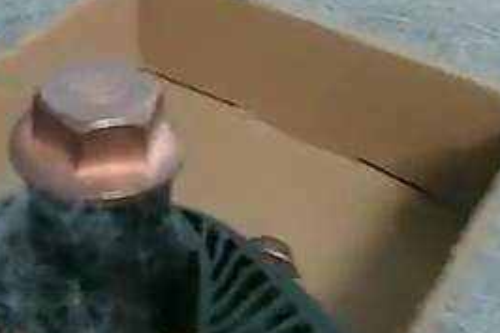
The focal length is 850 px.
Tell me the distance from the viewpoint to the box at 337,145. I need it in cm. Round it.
Approx. 32 cm
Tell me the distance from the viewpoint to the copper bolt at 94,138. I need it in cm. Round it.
Approx. 9 cm
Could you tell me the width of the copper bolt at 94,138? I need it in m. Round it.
Approx. 0.02 m
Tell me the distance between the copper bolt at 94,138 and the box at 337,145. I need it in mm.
Approx. 241 mm
